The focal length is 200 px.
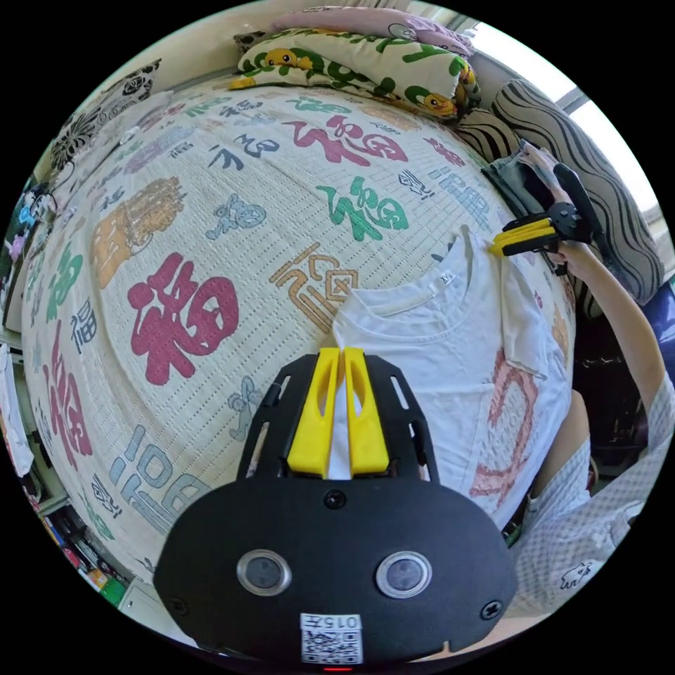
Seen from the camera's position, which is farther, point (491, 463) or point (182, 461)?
point (491, 463)

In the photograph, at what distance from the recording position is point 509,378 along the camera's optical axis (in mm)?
236

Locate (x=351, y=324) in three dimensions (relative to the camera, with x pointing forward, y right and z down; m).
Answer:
(0.190, 0.010, -0.018)

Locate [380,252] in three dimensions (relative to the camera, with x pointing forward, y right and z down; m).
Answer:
(0.208, 0.045, -0.104)

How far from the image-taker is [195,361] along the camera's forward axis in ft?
0.511

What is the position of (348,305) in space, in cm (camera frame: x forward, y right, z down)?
(19.1, 0.8, -3.7)

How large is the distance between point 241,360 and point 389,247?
201mm

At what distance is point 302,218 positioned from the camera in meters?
0.196

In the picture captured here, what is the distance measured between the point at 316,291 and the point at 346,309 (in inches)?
1.36

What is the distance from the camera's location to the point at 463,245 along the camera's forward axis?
0.249 m

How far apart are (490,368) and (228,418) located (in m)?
0.325

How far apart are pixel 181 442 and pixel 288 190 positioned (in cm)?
30.7

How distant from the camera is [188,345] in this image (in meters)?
0.156

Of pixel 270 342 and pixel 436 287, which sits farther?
pixel 436 287

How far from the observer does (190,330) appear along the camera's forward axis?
15.8cm

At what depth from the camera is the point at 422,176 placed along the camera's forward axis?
0.860 feet

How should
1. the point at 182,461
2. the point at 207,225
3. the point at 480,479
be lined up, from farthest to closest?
the point at 480,479 → the point at 207,225 → the point at 182,461

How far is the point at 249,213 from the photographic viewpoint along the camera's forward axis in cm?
18.5

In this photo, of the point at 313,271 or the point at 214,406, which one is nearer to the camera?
the point at 214,406

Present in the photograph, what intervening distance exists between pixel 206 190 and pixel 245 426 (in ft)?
0.965

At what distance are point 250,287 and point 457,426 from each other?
283 mm

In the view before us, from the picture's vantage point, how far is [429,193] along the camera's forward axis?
254 mm

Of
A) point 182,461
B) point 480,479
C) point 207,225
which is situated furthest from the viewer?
point 480,479
